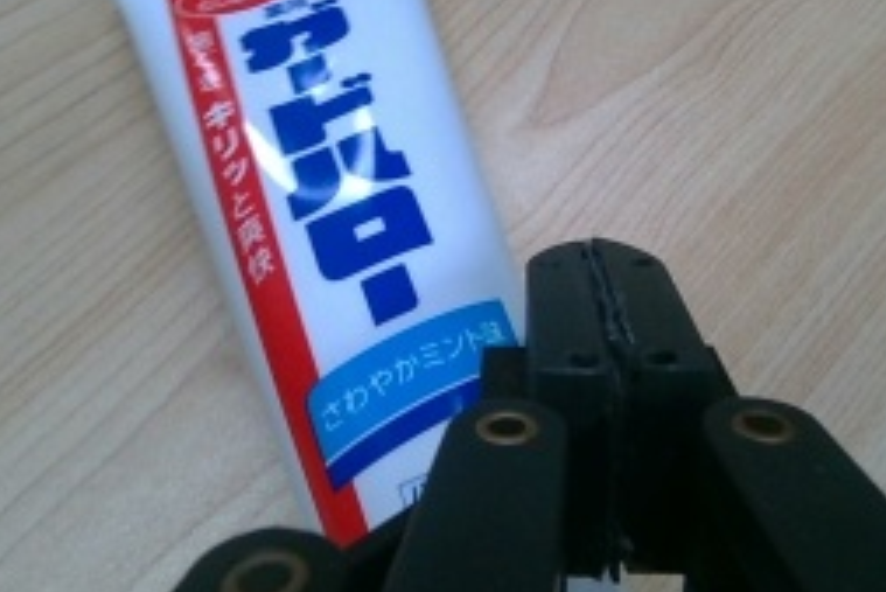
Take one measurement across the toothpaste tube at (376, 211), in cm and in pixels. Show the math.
True size ≈ 4.6 cm
Endpoints: (219, 269), (479, 174)
Size in pixels = sqrt((479 - 219)^2 + (269 - 174)^2) = 277 px
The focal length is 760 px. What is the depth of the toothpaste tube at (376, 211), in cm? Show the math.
Depth = focal length * true size / size in pixels = 760 * 4.6 / 277 = 12.6 cm
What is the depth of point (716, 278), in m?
0.152
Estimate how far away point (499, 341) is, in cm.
10.3
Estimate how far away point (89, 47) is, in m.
0.153
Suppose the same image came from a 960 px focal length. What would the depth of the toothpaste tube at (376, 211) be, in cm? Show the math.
Depth = focal length * true size / size in pixels = 960 * 4.6 / 277 = 15.9 cm
